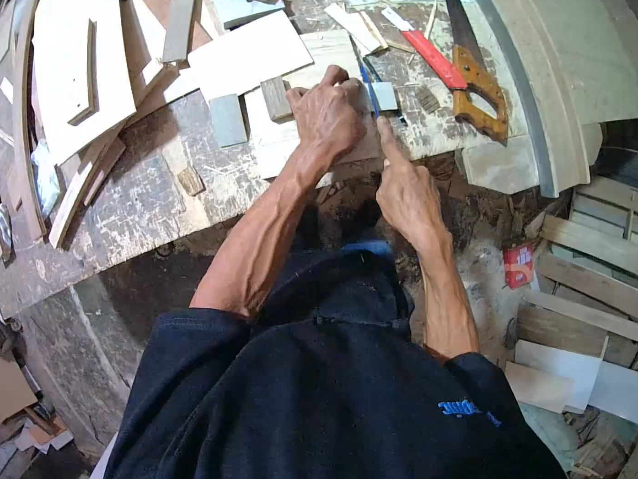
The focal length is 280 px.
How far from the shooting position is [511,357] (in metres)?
1.590

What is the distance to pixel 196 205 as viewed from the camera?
16.05 inches

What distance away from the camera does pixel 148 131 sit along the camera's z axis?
1.227 feet

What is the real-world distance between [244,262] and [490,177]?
427 millimetres

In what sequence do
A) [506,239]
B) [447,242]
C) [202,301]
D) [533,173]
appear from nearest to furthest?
[202,301], [447,242], [533,173], [506,239]

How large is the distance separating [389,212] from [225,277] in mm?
196

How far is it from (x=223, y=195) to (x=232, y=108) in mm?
132

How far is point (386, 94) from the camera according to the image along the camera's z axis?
0.368m

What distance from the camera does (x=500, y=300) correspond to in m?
1.473

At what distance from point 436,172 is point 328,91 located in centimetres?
115.4

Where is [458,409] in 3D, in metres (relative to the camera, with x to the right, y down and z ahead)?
(0.114, 0.136, 0.176)

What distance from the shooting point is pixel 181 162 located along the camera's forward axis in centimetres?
39.3

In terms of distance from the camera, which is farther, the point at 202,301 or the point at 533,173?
the point at 533,173

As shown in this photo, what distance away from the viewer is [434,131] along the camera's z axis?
404 millimetres

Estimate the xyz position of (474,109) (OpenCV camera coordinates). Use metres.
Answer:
(0.254, -0.214, 0.373)

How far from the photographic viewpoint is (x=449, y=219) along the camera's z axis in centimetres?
133.7

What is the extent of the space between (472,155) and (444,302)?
10.72 inches

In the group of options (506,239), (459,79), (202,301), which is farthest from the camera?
(506,239)

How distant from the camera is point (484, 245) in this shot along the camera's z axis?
1.371 meters

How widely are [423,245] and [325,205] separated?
38.95 inches

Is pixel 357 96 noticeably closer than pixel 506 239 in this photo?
Yes

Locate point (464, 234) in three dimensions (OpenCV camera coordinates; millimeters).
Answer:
(779, -29, 1362)

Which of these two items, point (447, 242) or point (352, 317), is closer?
point (447, 242)
